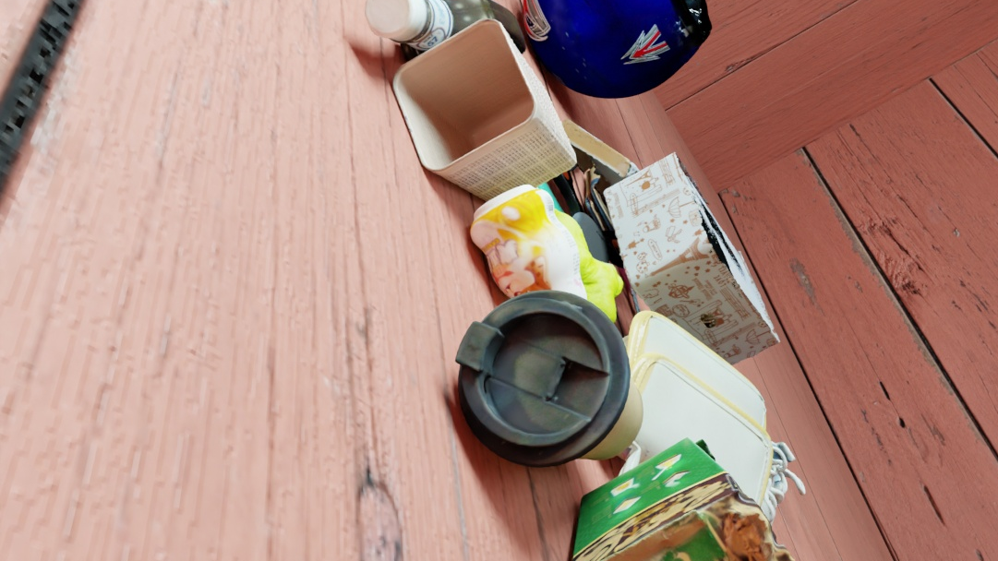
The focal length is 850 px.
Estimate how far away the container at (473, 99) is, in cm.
62.5
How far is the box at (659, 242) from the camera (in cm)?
82.6
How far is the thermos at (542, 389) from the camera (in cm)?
48.4
